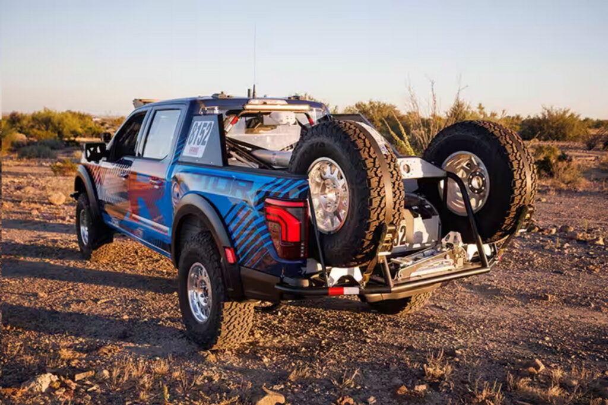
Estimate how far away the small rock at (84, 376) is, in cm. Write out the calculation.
Endpoints: (74, 378), (94, 373)
Physical size ~ 14.6 cm
Apparent size = sqrt((94 - 74)**2 + (378 - 373)**2) = 21 px
Focal length ~ 570 px
Distance = focal length * physical size / apparent size = 570 * 14.6 / 21 = 396.3 cm
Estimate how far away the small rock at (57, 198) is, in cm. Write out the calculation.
Endpoints: (47, 198), (66, 198)
Physical size ~ 40.5 cm
Apparent size = 66 - 47 = 19 px
Distance = focal length * physical size / apparent size = 570 * 40.5 / 19 = 1215.0 cm
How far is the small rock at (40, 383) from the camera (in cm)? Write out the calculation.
Endpoints: (27, 390), (54, 375)
Physical size ~ 21.2 cm
Apparent size = sqrt((54 - 27)**2 + (390 - 375)**2) = 31 px
Distance = focal length * physical size / apparent size = 570 * 21.2 / 31 = 389.8 cm
